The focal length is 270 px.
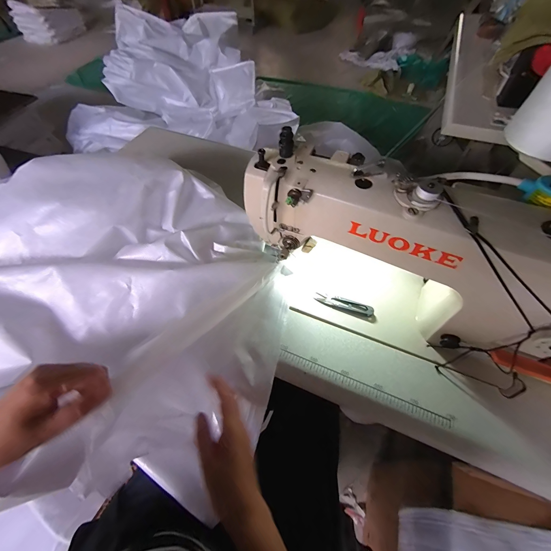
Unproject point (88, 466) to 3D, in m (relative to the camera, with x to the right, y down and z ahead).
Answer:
(-0.194, 0.199, 0.278)

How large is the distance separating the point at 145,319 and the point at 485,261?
458mm

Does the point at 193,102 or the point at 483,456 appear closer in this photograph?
the point at 483,456

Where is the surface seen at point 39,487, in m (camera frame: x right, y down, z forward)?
(-0.230, 0.208, 0.262)

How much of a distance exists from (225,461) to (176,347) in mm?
140

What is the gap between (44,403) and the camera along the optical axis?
0.232 m

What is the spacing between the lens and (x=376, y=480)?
0.905 meters

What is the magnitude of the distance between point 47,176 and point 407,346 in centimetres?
68.2

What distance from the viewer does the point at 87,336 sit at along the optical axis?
416mm

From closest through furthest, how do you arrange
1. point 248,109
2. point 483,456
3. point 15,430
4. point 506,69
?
point 15,430
point 483,456
point 506,69
point 248,109

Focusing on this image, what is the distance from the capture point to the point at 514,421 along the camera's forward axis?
386mm

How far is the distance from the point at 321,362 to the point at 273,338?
86 mm

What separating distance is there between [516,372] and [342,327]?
0.867 feet

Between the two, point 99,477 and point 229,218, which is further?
point 229,218

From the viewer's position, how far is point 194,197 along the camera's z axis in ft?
1.672

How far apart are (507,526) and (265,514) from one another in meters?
0.503

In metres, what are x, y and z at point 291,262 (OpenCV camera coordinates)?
(0.031, -0.026, 0.531)

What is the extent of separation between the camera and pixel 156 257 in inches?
17.54

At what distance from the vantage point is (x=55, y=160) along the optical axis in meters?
0.483

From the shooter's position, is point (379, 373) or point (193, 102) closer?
point (379, 373)

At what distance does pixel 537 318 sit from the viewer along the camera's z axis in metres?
0.311

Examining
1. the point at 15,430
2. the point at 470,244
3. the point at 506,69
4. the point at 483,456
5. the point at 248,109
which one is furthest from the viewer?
the point at 248,109

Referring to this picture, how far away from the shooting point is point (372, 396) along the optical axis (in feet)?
1.300
